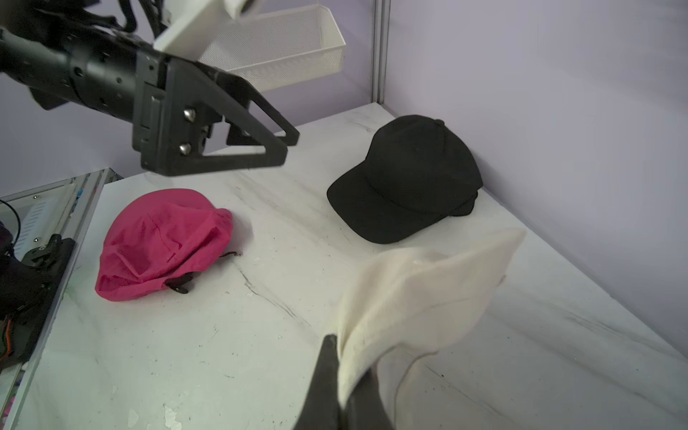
The distance between the camera and the point at column 534, row 267 comes out to 343 mm.
In this photo, of the point at column 99, row 52 and the point at column 296, row 77, the one closer to the camera is the point at column 99, row 52.
From the viewpoint of this photo, the point at column 82, row 371 is 302 mm away.
The distance between the camera and the point at column 364, row 176 comes out to 444 mm.
Measured from the camera, the point at column 267, row 245 is 406 mm away.
The distance from the camera to the point at column 434, row 107 is 546 mm.
The point at column 534, row 267 and the point at column 267, row 245 are 404 mm apart.
